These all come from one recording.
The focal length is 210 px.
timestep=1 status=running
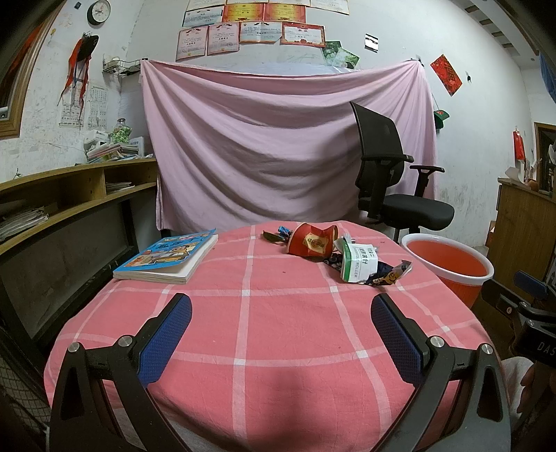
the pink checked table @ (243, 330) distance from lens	19.4 centimeters
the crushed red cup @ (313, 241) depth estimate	33.6 centimeters
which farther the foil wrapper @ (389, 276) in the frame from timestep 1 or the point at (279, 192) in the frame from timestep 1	The point at (279, 192) in the frame from timestep 1
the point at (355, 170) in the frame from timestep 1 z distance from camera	115.6 centimeters
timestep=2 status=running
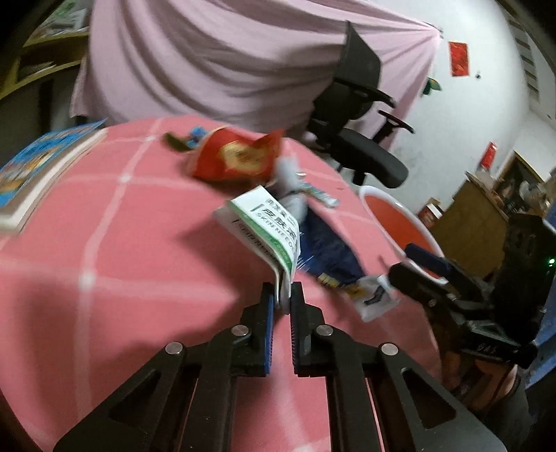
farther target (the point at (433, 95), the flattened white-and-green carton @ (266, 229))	The point at (433, 95)
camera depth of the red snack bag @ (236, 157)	21.6 centimeters
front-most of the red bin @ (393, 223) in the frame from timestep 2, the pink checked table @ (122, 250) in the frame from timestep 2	The pink checked table
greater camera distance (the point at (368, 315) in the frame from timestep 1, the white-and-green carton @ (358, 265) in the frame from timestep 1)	The white-and-green carton @ (358, 265) in the frame from timestep 1
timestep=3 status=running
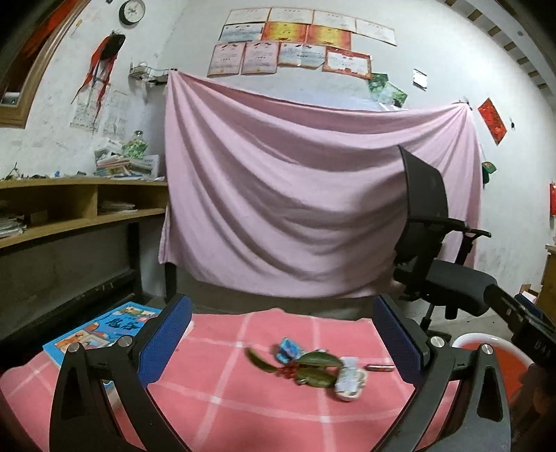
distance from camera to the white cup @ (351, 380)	18.2 centimeters
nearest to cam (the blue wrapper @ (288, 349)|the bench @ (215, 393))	The bench
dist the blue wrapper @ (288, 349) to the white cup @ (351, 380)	8.6 centimeters
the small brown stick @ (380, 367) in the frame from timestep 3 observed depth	21.5 centimeters
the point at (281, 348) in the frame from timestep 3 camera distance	23.1 centimeters
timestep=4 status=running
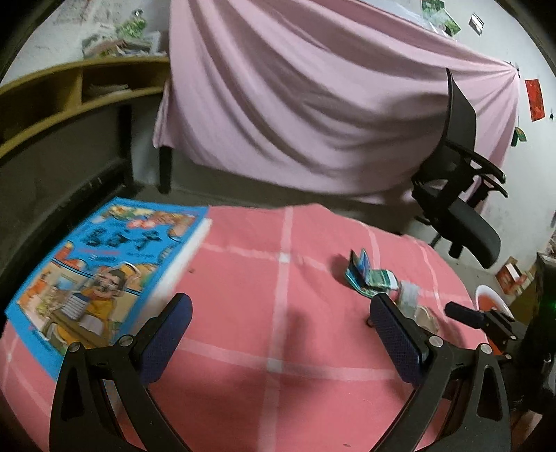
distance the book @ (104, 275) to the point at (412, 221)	134.2 centimeters
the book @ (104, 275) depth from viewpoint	11.7 centimeters
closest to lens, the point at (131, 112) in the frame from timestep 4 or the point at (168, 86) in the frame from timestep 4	The point at (168, 86) in the frame from timestep 4
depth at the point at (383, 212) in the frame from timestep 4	108.1 centimeters
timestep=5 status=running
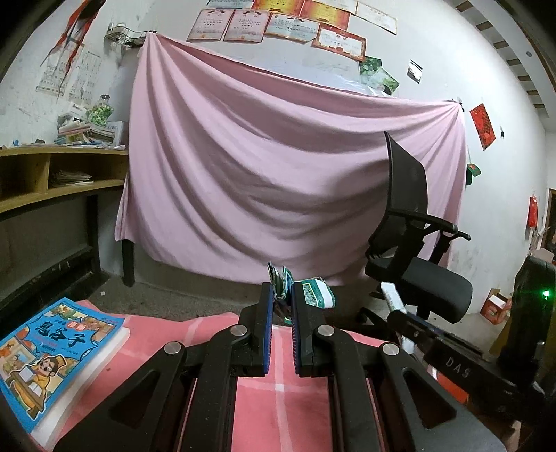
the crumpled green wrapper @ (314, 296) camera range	14.1 centimeters
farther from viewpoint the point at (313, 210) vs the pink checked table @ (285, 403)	The point at (313, 210)
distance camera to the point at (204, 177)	81.6 centimeters
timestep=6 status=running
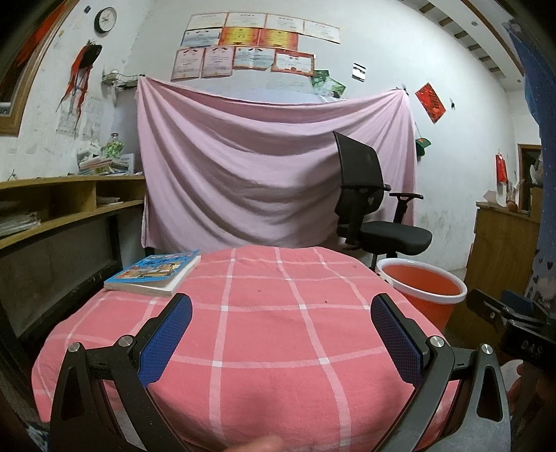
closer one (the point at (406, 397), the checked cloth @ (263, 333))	The point at (406, 397)
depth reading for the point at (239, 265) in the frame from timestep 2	17.6 centimeters
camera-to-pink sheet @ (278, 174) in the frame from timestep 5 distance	84.4 centimeters
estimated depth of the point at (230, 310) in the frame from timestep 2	14.7 centimeters
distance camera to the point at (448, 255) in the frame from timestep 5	95.4 centimeters
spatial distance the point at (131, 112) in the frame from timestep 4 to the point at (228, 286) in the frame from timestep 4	116.5 centimeters
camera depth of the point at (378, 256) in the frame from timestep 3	96.9 centimeters
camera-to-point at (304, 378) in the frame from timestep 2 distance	13.2 centimeters
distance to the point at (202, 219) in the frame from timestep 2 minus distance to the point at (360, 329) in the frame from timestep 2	3.0 centimeters
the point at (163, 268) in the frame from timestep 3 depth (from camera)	111.4 centimeters
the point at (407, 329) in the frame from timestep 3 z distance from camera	7.0 centimeters
